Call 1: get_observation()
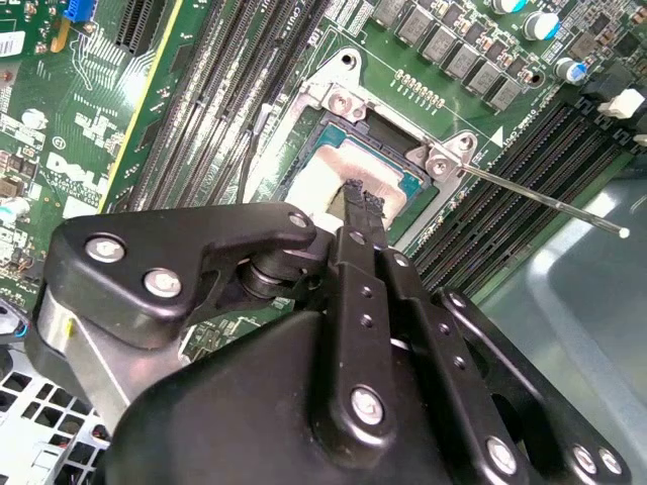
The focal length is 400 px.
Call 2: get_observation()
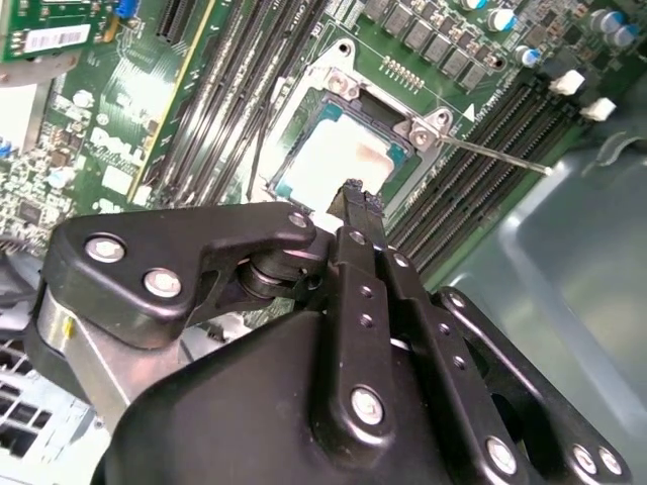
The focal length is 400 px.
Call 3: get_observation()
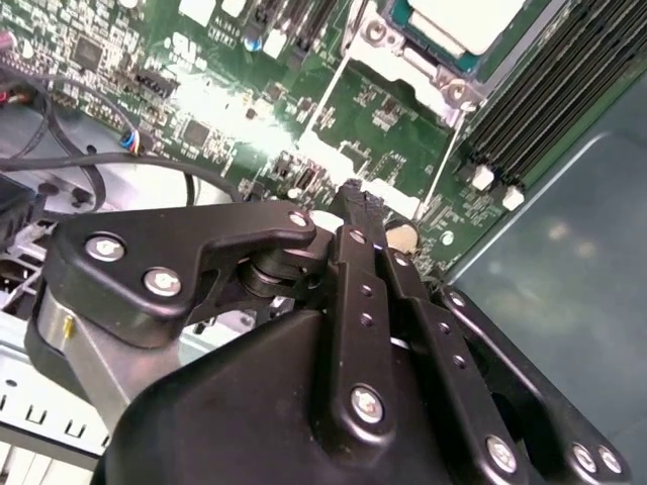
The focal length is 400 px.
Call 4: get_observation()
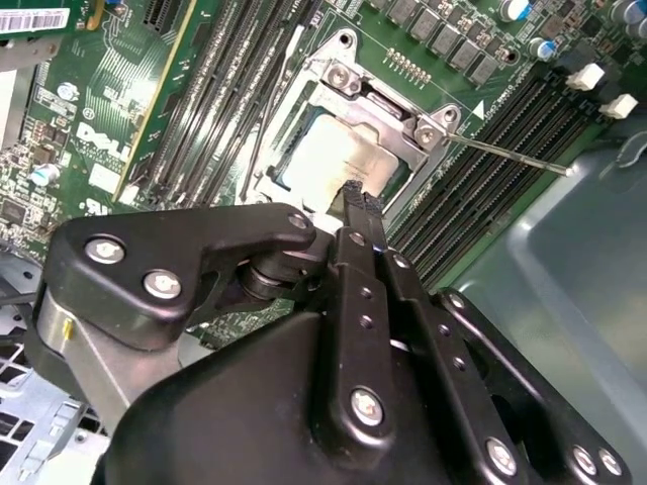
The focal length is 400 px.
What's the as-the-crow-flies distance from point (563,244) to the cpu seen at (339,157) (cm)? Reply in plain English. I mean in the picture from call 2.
They're about 10.9 centimetres apart.
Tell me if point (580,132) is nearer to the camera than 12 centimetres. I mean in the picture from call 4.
no
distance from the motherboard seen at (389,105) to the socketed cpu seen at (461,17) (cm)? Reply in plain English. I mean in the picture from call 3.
That's roughly 4.6 centimetres.
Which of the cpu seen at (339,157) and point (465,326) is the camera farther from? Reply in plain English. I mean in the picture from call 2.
Probably the cpu seen at (339,157).
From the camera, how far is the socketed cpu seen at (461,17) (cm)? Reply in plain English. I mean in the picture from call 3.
Approximately 16.6 centimetres.
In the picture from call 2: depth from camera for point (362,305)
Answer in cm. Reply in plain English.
Estimated at 8.6 centimetres.
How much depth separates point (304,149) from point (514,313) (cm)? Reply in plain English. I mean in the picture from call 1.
The gap is 2.5 centimetres.
